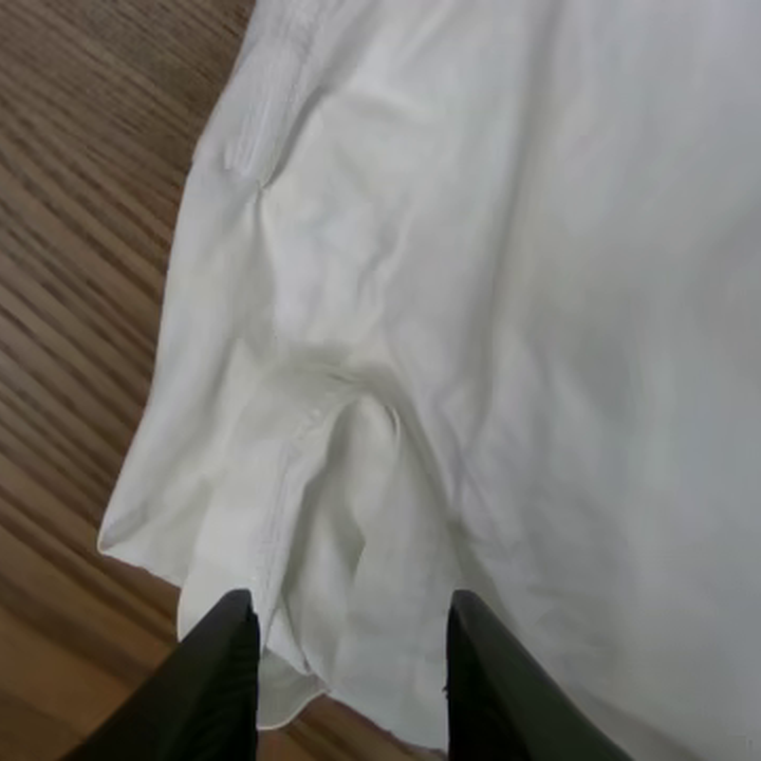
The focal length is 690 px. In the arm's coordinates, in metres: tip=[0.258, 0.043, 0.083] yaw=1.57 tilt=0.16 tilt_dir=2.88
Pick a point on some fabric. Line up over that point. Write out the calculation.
Fabric: pixel (595, 370)
Going straight down, the gripper lands at: (341, 407)
Error right in the picture ≈ 0.070 m
Error up in the picture ≈ 0.008 m
Picture right, in the arm's axes = (cos(yaw), sin(yaw)) = (cos(1.57), sin(1.57)) = (0.001, 1.000)
Picture up, in the arm's axes = (-sin(yaw), cos(yaw)) = (-1.000, 0.001)
Move = error right · picture right + error up · picture up = 0.070 · (0.001, 1.000) + 0.008 · (-1.000, 0.001) = (-0.008, 0.070) m
Goal = tip + move = (0.258, 0.043) + (-0.008, 0.070) = (0.250, 0.113) m
Length of the move = √((-0.008)² + 0.070²) = 0.070 m
Lined up before the move (within 0.02 m)? 0.070 ≥ 0.02, so no
